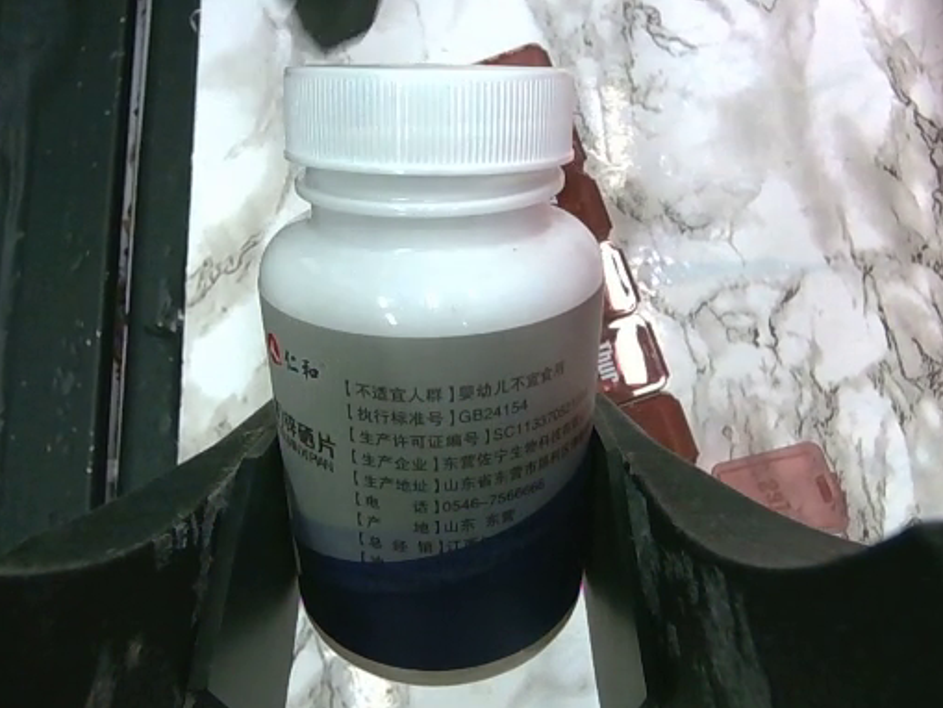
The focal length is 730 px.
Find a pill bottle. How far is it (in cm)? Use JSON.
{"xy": [432, 397], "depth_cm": 9.1}
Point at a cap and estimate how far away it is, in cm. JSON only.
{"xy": [430, 117], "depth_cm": 8.4}
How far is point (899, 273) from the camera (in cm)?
27.2
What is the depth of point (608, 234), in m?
0.288
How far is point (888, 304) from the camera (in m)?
0.270
